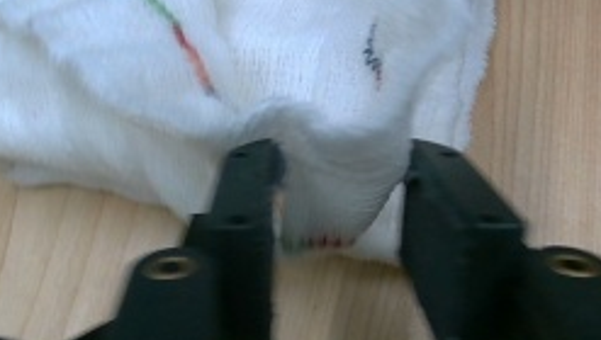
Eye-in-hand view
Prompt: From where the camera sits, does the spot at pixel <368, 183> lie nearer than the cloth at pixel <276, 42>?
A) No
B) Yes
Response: B

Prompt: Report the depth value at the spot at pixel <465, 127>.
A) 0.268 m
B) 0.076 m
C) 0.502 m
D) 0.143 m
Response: D

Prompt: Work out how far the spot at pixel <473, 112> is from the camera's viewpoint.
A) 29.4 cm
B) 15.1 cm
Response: B

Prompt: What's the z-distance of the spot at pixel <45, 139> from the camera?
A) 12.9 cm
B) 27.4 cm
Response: A

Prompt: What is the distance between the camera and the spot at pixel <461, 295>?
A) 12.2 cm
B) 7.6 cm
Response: B

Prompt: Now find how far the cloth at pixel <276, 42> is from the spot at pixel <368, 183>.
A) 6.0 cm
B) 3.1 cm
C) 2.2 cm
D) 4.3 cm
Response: A

